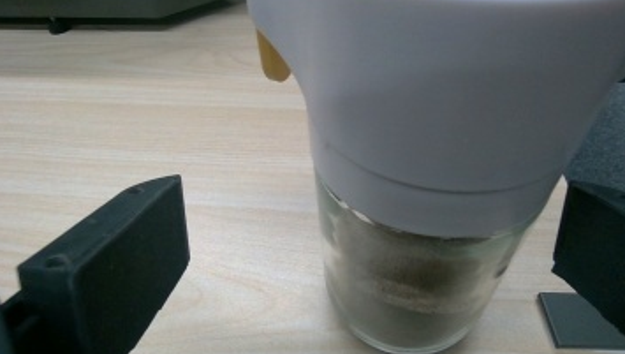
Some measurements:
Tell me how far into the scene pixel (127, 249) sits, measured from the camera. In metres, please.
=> roughly 0.070 m
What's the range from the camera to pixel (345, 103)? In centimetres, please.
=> roughly 6.3 cm
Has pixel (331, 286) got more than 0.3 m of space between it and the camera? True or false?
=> false
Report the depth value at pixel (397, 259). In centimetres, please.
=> roughly 8.5 cm
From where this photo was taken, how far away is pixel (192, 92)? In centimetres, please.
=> roughly 26.0 cm
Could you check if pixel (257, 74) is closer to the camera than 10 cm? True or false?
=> false
